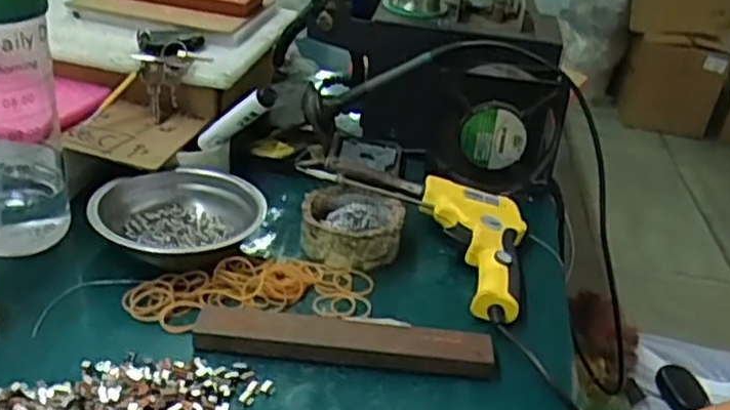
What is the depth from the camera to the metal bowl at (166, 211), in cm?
55.1
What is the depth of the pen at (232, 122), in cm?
60.8
